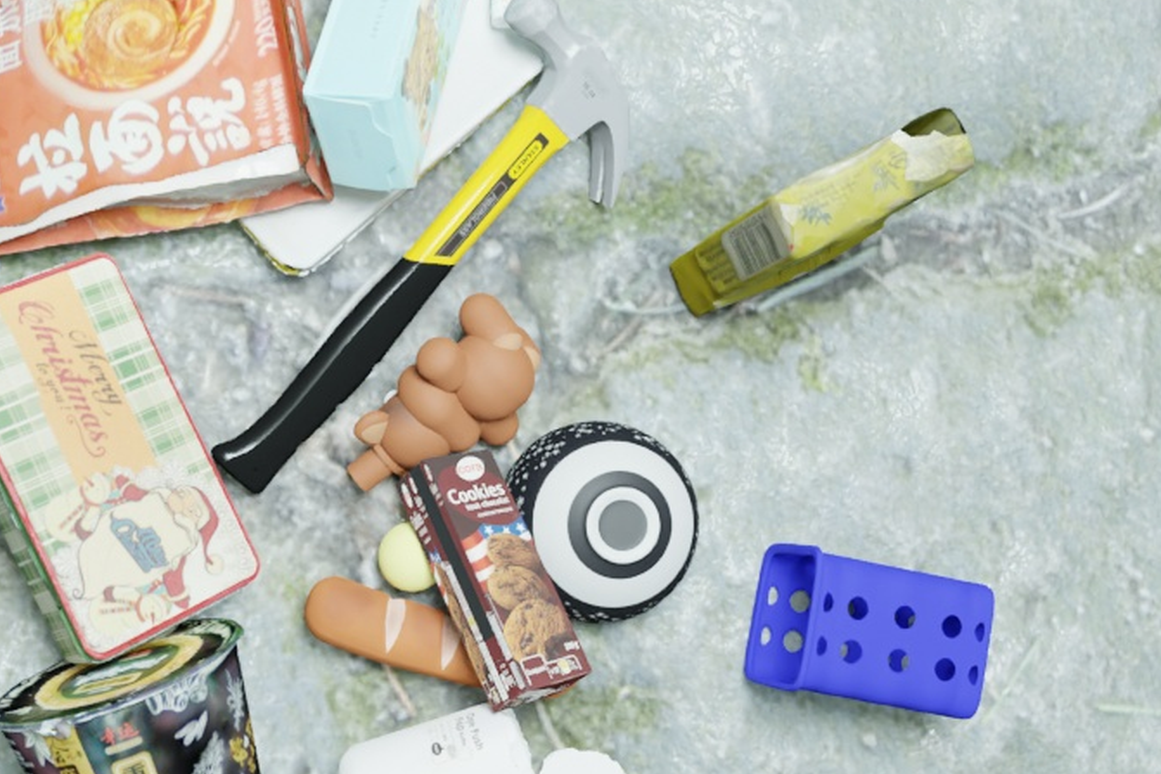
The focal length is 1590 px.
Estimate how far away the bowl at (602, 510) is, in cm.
92.1
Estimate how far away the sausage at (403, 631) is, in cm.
91.4
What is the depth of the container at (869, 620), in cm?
93.7
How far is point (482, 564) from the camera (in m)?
0.872
